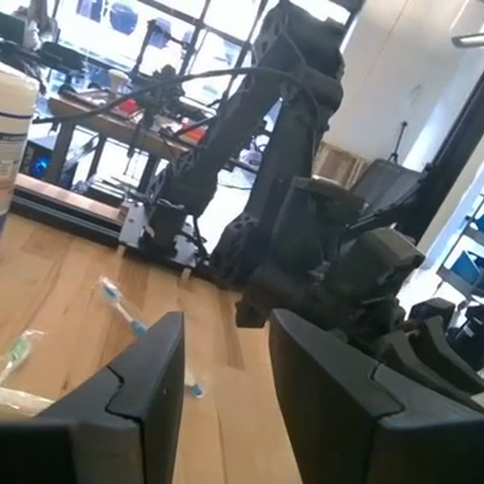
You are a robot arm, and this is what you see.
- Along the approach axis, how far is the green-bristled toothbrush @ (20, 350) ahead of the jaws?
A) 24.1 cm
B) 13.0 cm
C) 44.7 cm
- A) 24.1 cm
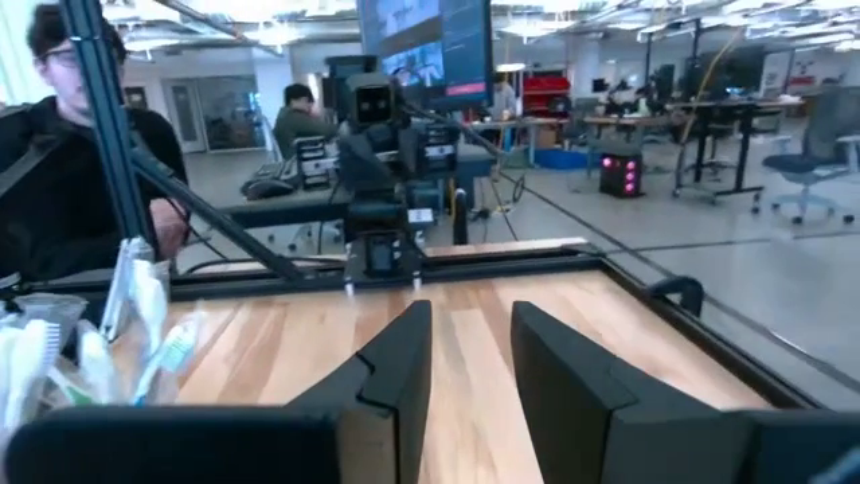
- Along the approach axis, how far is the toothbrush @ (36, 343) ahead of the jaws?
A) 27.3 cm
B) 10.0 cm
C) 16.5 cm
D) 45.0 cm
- B) 10.0 cm
